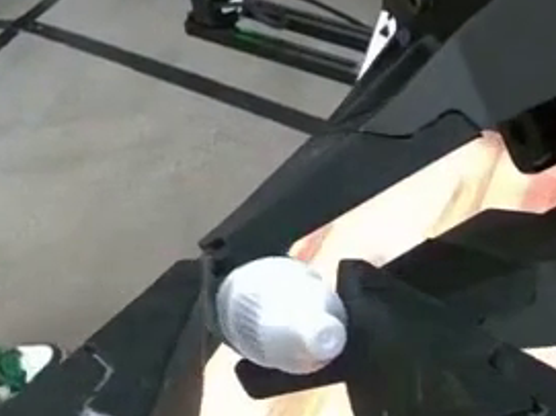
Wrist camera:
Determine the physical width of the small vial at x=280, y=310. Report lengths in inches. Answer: roughly 0.8 inches
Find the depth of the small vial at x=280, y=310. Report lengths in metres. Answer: roughly 0.098 metres
